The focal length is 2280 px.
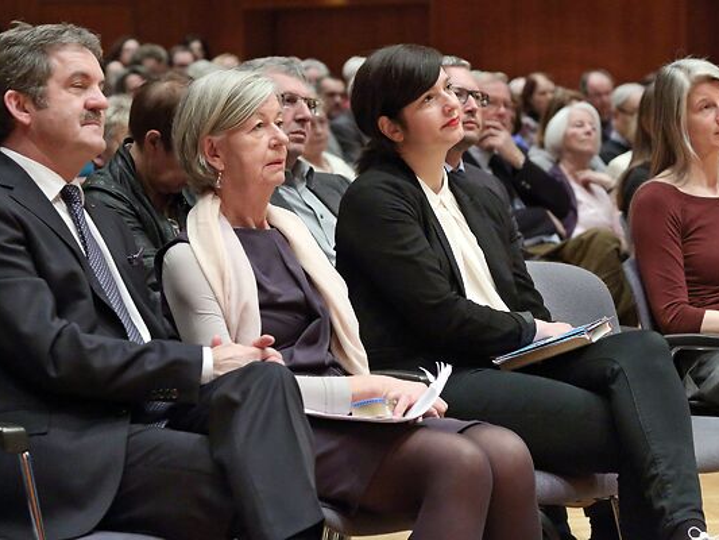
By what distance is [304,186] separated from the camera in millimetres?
6892

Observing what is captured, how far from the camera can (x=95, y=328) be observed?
418 cm

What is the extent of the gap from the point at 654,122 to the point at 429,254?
1.59m

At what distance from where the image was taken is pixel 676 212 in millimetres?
6296

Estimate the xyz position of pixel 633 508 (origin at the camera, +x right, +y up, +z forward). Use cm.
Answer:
(60, -52, 496)

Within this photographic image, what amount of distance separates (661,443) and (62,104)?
150cm

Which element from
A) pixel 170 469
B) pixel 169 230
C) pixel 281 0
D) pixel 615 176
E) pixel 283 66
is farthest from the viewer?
pixel 281 0

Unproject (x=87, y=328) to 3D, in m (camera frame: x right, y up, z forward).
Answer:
(-0.49, -0.11, 4.13)

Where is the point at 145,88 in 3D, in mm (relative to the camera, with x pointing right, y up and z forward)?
(-569, 481, 6043)

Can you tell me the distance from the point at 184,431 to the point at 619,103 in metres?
10.4

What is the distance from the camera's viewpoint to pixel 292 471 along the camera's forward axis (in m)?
3.95

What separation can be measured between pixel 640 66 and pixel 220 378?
15.5m

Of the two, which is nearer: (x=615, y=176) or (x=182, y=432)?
(x=182, y=432)

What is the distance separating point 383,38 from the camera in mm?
21949

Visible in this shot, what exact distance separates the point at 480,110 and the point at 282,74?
164cm

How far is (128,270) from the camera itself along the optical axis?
4.52 m

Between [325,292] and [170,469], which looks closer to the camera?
[170,469]

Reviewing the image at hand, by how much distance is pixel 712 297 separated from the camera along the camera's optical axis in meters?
6.28

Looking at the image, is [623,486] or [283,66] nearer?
[623,486]

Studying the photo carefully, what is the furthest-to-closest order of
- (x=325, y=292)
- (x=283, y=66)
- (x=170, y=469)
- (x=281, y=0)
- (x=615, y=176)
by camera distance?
1. (x=281, y=0)
2. (x=615, y=176)
3. (x=283, y=66)
4. (x=325, y=292)
5. (x=170, y=469)

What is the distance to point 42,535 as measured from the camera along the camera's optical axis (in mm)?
3793

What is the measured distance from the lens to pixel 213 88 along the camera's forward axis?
480 centimetres

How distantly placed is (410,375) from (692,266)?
163 centimetres
